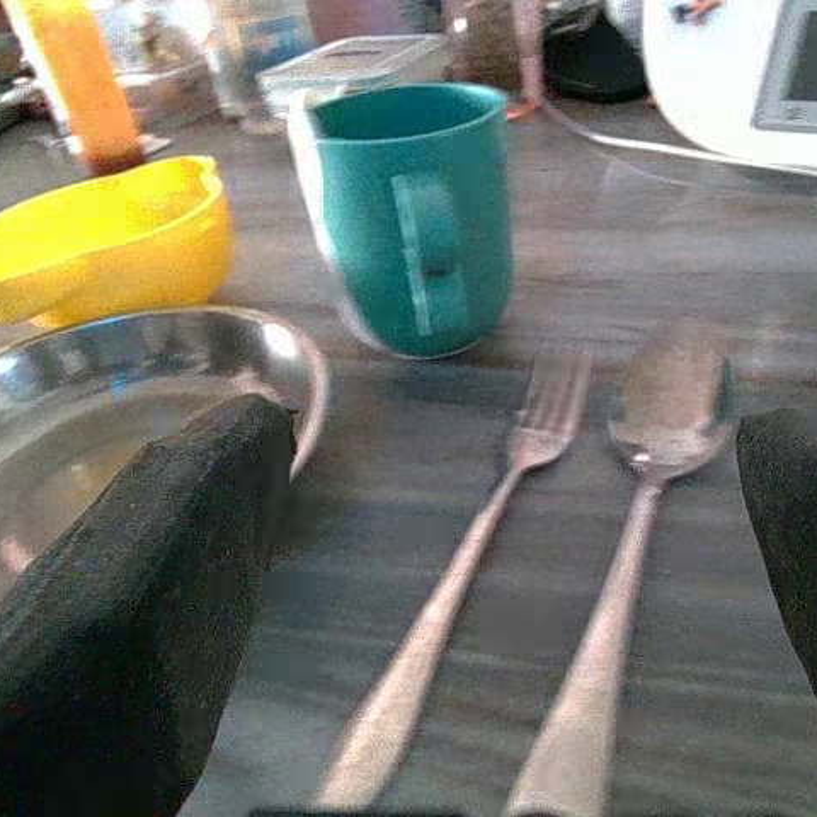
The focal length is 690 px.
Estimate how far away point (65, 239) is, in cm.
32.8
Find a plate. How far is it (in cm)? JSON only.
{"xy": [68, 400], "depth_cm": 26.0}
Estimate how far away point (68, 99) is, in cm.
49.8
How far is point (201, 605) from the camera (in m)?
0.069
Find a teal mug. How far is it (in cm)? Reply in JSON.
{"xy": [402, 165], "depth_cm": 22.0}
